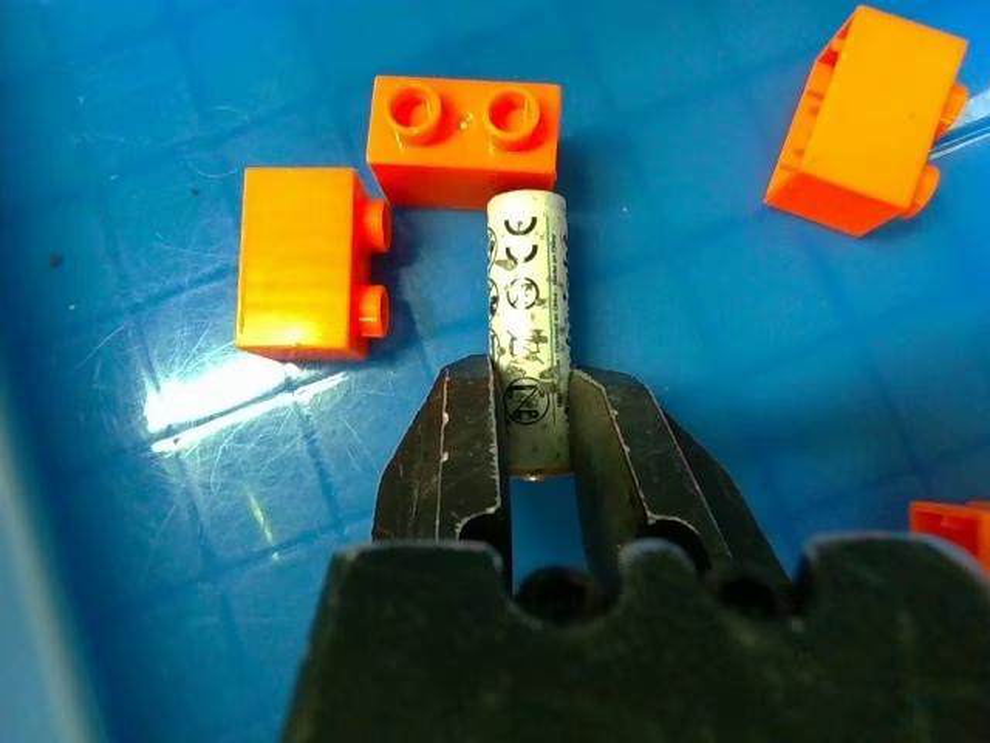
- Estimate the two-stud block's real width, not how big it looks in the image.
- 0.022m
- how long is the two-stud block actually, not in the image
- 0.030m
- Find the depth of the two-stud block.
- 0.097m
